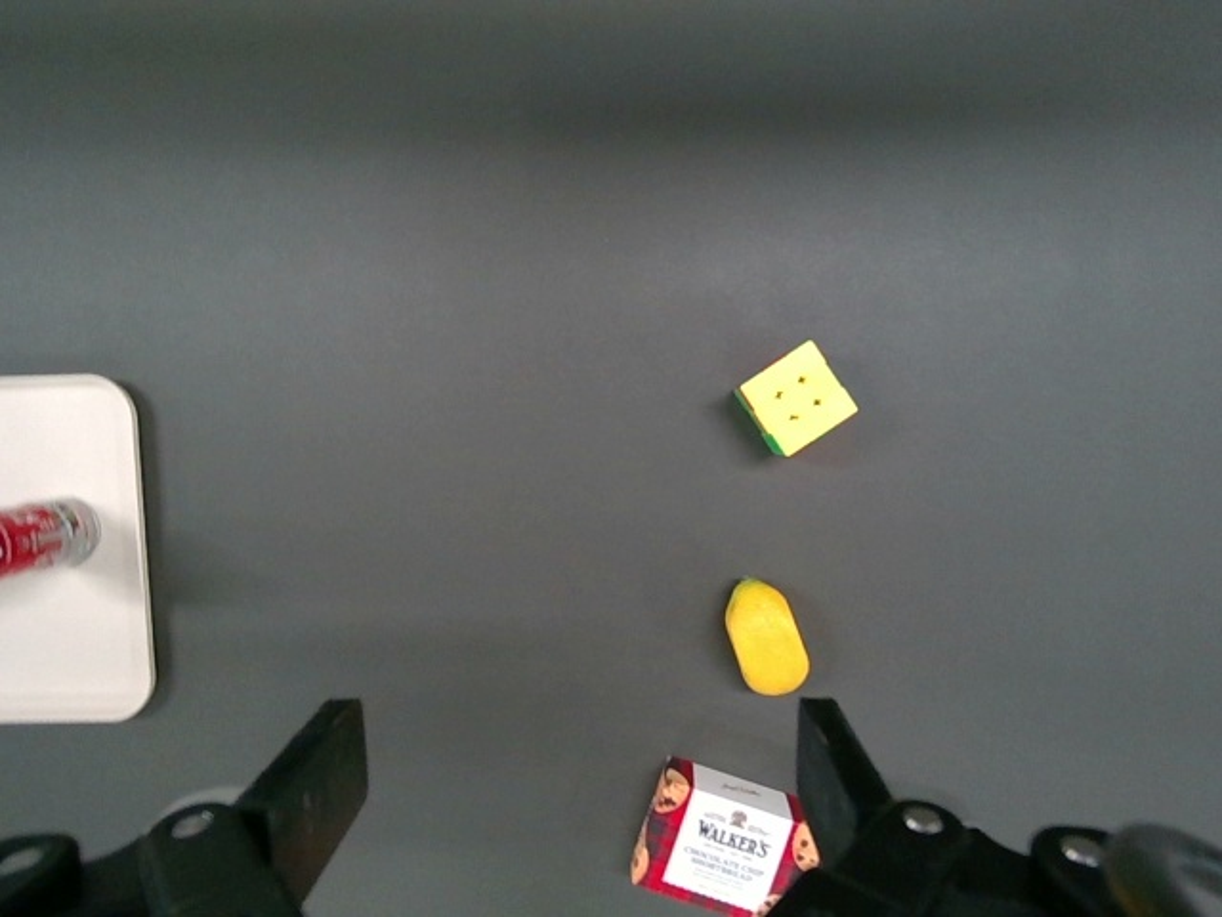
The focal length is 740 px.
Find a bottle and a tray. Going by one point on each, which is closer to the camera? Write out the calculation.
Bottle: pixel (39, 535), depth ≈ 51.5 cm
Tray: pixel (84, 648), depth ≈ 57.0 cm
Depths: 51.5 < 57.0
Answer: bottle
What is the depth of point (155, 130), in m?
0.548
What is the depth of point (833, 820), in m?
0.108
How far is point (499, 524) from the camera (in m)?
0.553
